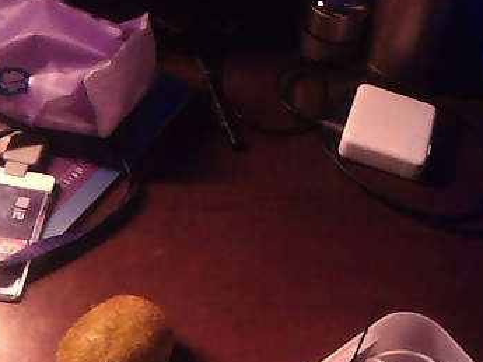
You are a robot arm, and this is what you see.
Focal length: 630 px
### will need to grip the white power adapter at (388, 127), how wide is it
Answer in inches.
About 3.1 in.

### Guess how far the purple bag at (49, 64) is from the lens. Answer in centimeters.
About 47.4 cm.

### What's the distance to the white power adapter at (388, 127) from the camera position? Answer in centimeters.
About 58.1 cm.

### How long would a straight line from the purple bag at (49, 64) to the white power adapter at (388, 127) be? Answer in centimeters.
About 28.3 cm.

